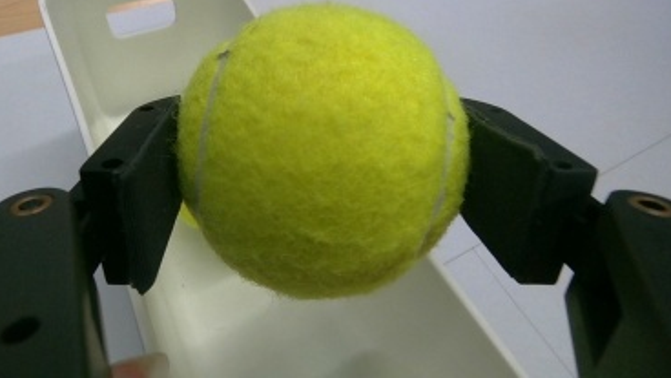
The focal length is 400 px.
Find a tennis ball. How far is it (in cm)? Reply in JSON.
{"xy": [323, 121], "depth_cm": 5.9}
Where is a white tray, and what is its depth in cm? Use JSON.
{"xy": [232, 331], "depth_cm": 20.7}
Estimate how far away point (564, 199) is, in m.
0.07
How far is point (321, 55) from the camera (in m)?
0.06
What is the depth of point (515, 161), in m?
0.08
